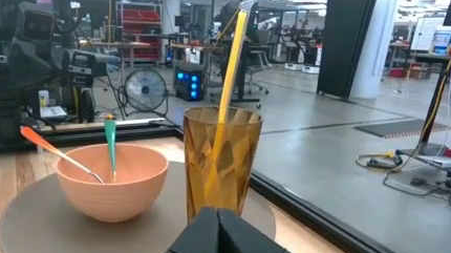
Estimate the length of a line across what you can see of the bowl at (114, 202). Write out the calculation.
Real span: about 12.8 cm
Opposite edges: (60, 183), (163, 183)
Span in the image = 163 - 60 = 103 px
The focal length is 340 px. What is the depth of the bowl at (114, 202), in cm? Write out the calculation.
Distance = focal length * real span / span in the image = 340 * 12.8 / 103 = 42.3 cm
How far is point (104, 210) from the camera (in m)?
0.42
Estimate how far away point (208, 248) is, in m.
0.07
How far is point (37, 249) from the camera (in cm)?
38.6
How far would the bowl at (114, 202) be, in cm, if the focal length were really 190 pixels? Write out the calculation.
Distance = focal length * real span / span in the image = 190 * 12.8 / 103 = 23.6 cm
